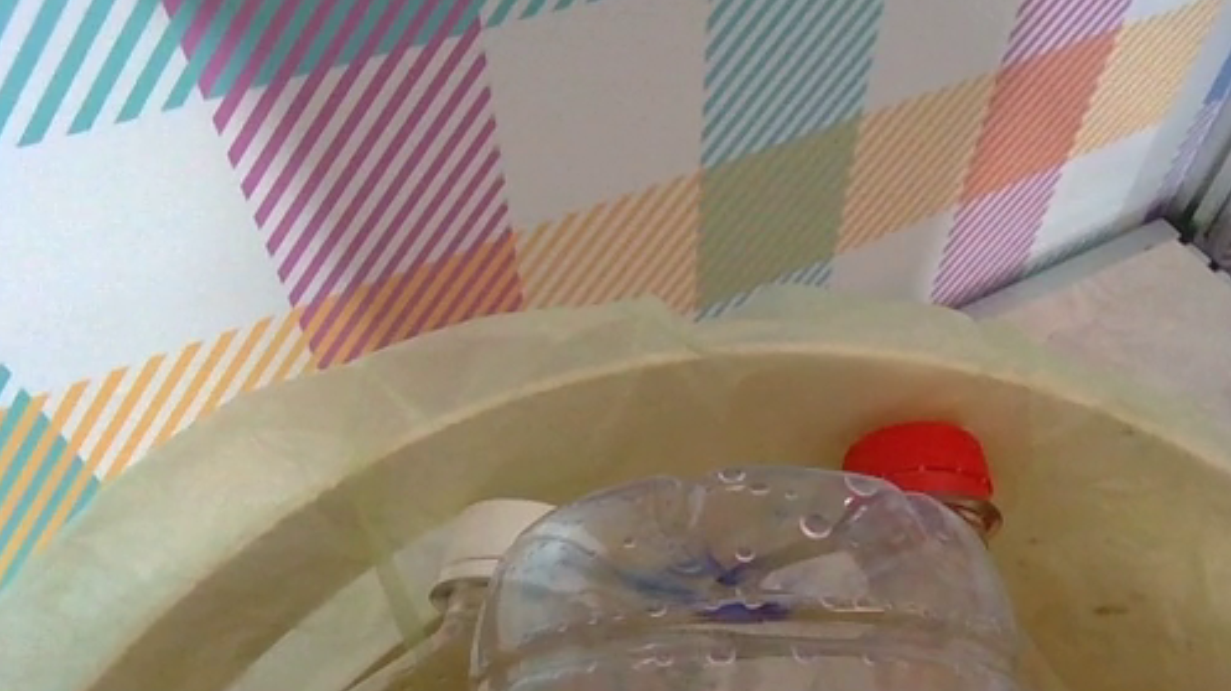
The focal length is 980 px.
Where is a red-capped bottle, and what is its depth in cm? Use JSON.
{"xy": [920, 464], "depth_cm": 18.6}
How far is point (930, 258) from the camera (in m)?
0.581
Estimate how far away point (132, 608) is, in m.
0.144
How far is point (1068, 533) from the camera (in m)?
0.201
